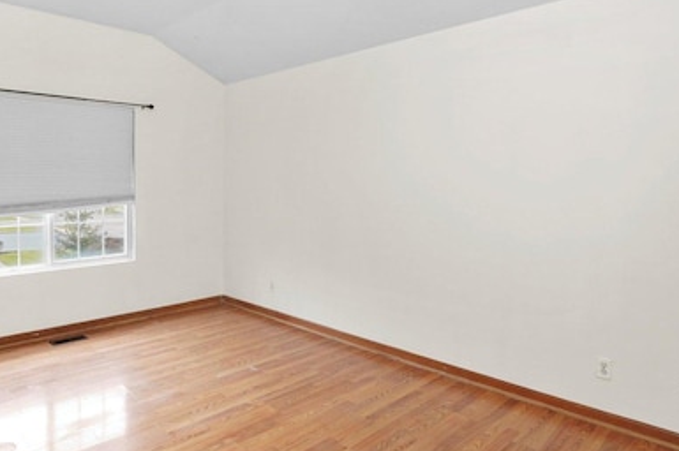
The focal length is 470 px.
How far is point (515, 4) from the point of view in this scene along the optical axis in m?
2.96

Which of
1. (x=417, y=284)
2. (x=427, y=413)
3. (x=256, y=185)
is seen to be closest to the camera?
(x=427, y=413)

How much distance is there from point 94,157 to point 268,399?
8.69ft

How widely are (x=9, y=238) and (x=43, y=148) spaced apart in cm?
80

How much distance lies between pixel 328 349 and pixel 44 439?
6.95 ft

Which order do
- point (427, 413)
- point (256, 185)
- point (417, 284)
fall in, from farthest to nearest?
point (256, 185)
point (417, 284)
point (427, 413)

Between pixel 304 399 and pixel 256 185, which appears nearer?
pixel 304 399

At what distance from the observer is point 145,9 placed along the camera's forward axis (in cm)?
357

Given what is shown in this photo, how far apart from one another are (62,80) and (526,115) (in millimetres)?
3645

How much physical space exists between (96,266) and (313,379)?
2.26 m

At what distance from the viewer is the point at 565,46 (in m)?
2.89

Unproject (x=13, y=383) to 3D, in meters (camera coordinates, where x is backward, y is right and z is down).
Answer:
(-3.02, -2.17, 1.04)

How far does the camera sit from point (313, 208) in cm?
435

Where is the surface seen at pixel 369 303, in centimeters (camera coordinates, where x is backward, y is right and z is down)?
(-399, 22, 63)

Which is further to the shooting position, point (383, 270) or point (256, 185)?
point (256, 185)

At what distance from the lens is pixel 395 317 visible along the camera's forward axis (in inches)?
151

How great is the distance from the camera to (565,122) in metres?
2.94

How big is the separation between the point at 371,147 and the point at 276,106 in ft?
4.05

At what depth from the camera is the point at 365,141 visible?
3915mm

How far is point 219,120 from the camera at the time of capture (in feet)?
16.5

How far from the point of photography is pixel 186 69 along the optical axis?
462 centimetres

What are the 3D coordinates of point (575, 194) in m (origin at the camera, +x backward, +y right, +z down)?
(-2.94, 1.37, -0.20)

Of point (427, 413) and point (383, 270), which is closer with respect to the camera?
point (427, 413)
